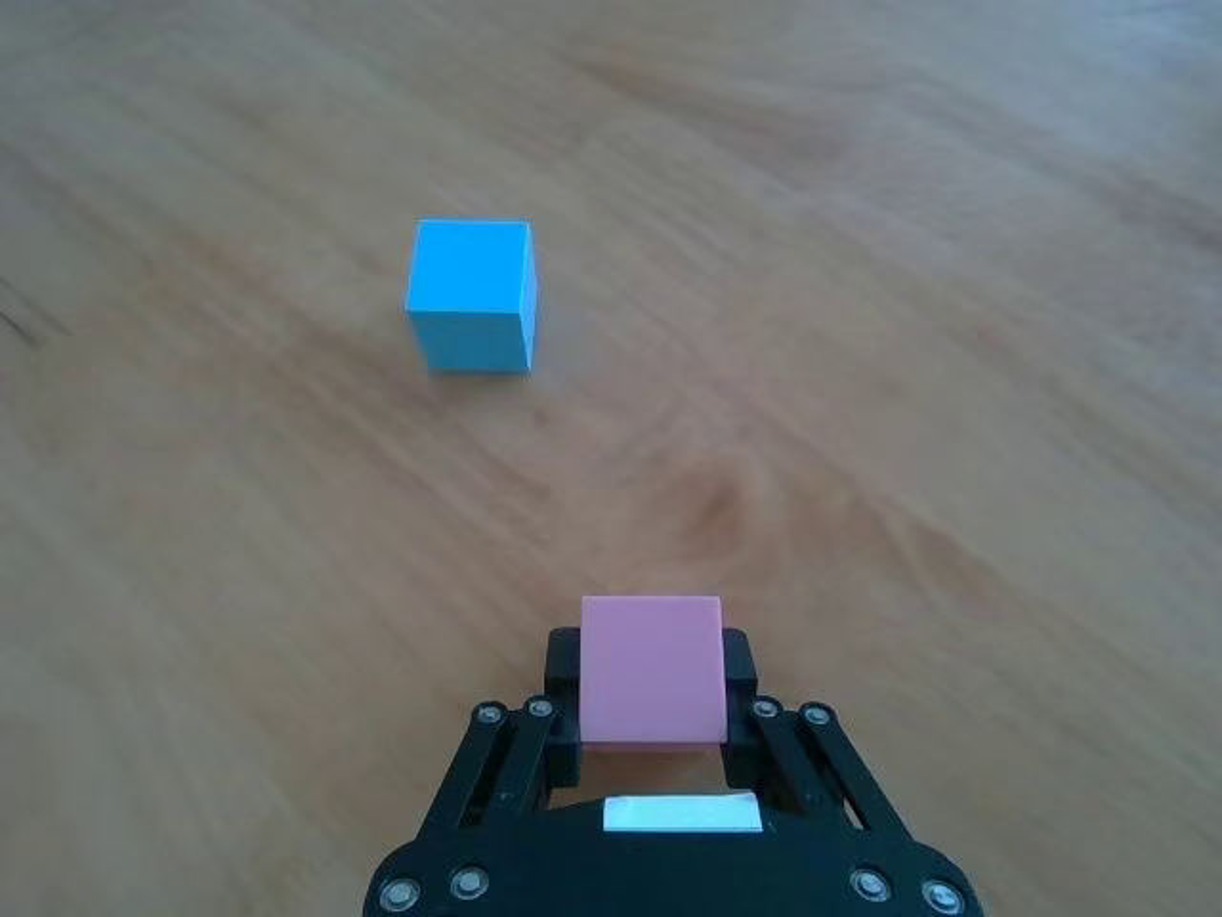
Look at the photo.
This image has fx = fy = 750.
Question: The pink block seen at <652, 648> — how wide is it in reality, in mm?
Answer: 29 millimetres

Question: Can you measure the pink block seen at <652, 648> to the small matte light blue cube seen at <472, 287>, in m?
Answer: 0.103 metres

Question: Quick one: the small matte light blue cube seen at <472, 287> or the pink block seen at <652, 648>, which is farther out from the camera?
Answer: the small matte light blue cube

